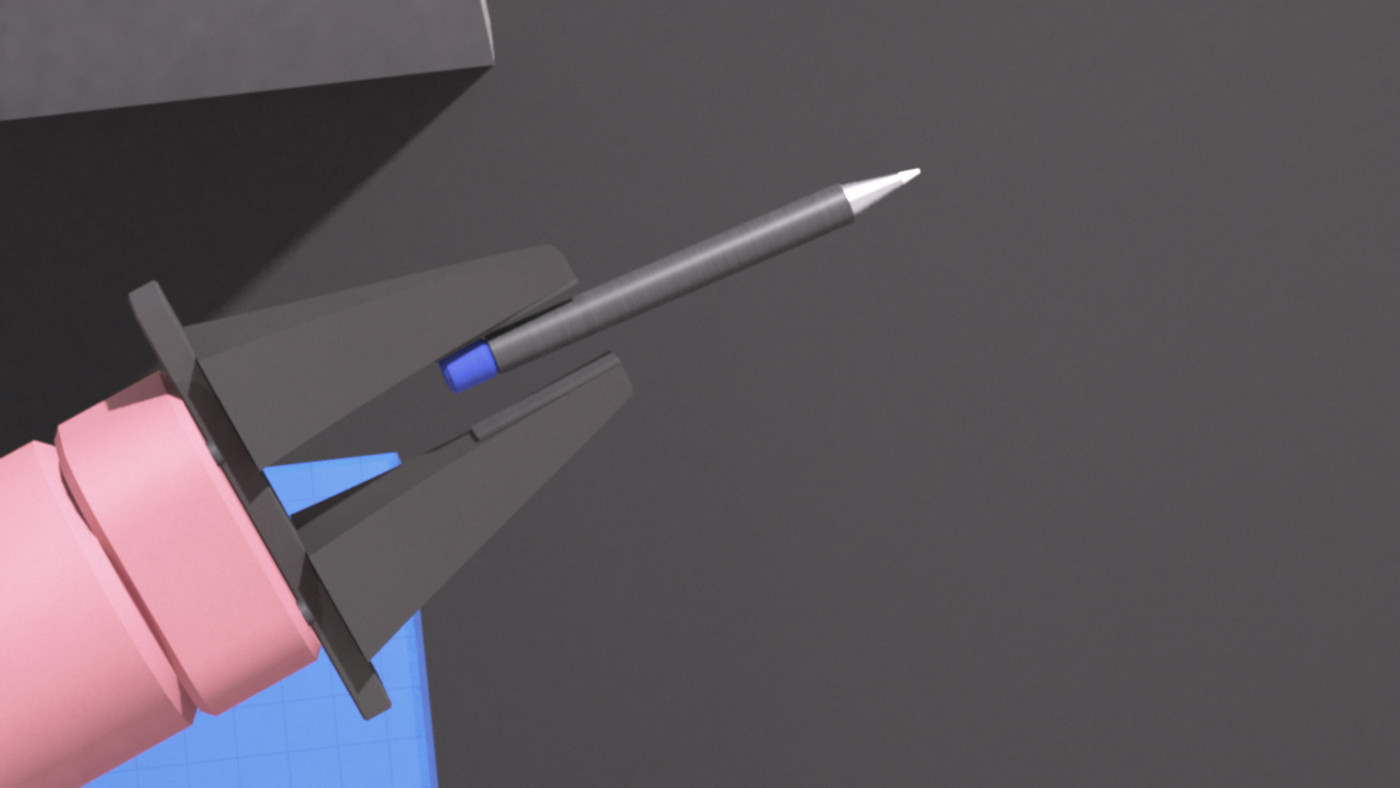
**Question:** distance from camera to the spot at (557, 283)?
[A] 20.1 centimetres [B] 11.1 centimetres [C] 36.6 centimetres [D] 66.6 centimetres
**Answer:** D

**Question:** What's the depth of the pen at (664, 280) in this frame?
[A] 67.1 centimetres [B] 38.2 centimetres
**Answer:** A

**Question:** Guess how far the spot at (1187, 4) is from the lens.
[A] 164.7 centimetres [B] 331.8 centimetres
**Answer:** A

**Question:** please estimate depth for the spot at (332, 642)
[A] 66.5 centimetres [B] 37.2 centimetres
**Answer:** A

